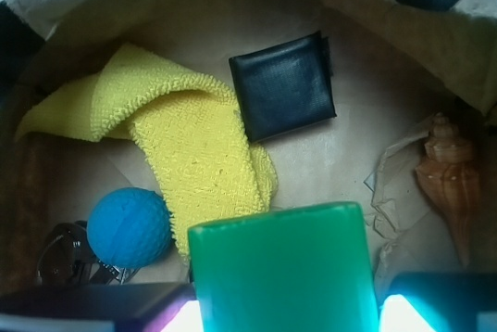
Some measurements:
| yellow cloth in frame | YES |
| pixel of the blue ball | 130,228 |
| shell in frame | YES |
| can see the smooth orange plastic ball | NO |
